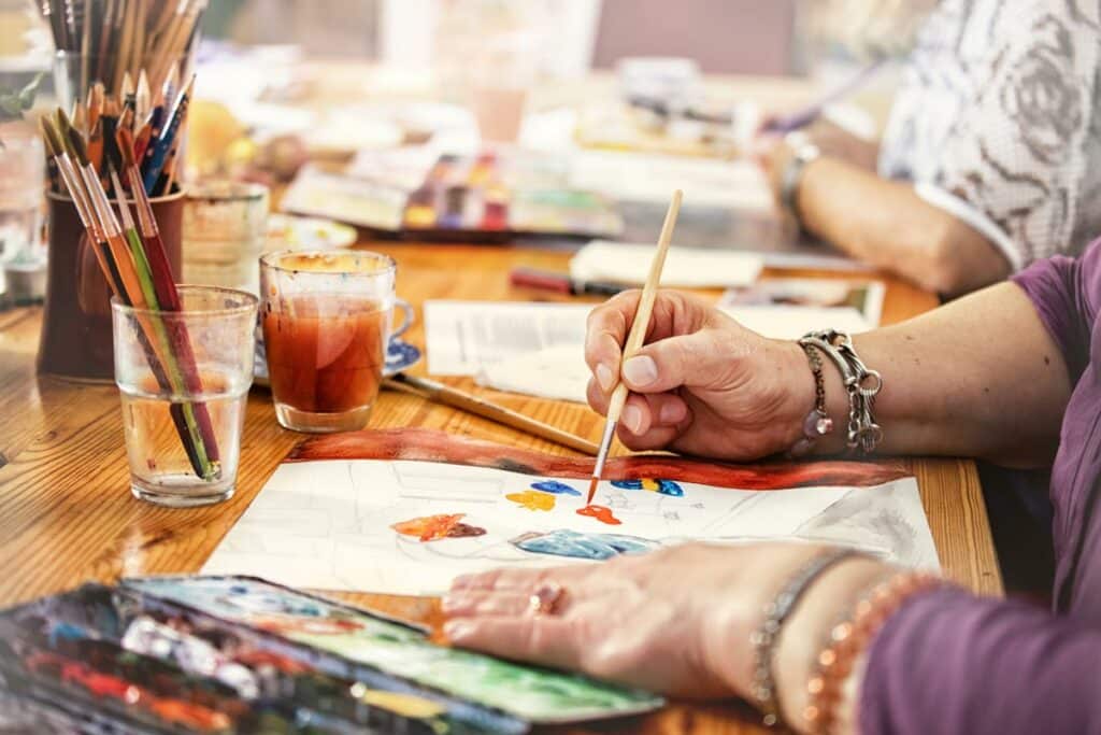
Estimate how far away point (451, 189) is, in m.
1.767
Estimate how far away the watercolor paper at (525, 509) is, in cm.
114.1
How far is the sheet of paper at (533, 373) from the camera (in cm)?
135.1
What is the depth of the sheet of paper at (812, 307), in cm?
156.5
